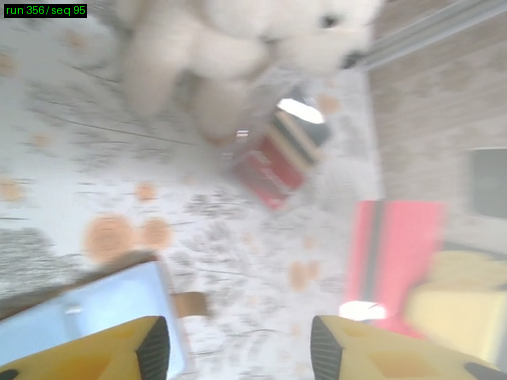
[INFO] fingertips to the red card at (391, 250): 0.08 meters.
